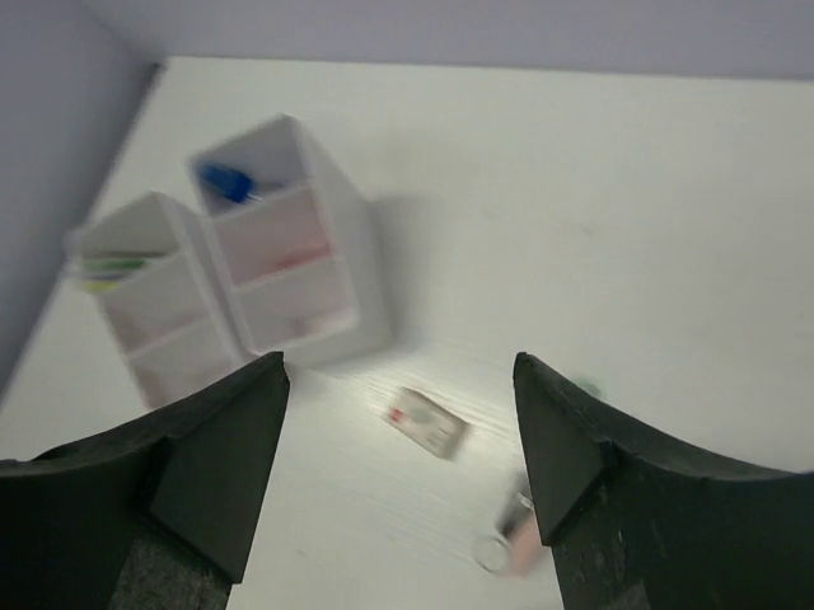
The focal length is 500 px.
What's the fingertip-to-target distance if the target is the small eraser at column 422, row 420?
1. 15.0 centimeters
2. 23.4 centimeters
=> 2
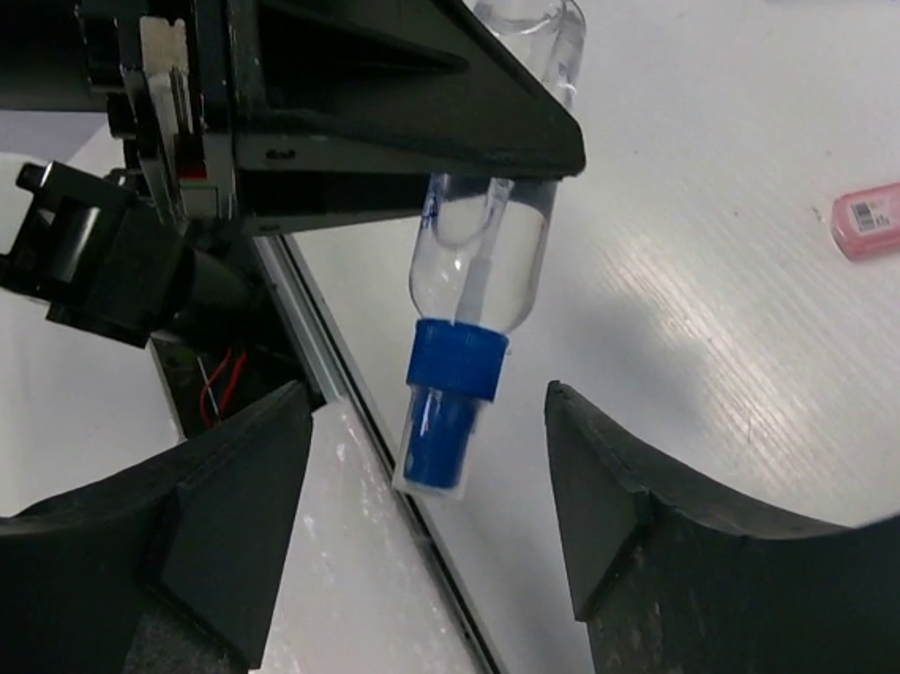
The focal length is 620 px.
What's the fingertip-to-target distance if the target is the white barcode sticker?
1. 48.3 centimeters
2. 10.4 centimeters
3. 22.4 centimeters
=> 3
